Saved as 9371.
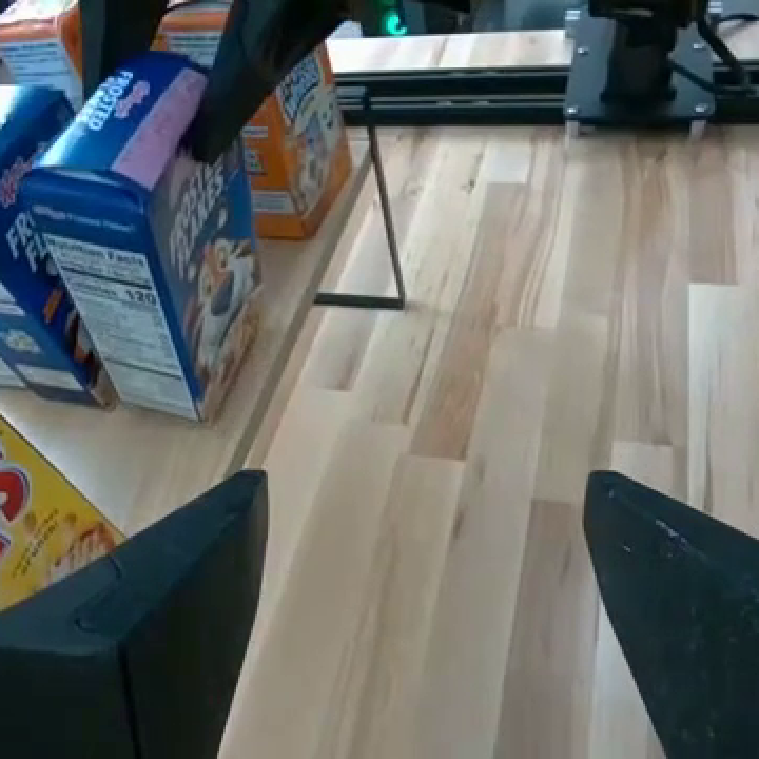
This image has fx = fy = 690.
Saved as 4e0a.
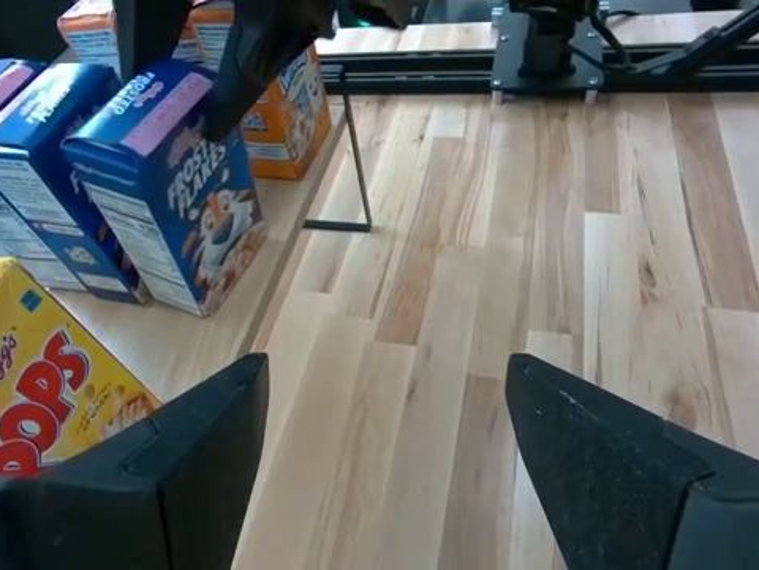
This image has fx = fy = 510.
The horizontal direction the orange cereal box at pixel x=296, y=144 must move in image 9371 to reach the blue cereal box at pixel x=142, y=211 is left.
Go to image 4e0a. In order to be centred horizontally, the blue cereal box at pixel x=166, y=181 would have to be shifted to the right.
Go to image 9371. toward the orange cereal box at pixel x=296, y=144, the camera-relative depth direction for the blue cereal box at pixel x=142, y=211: farther
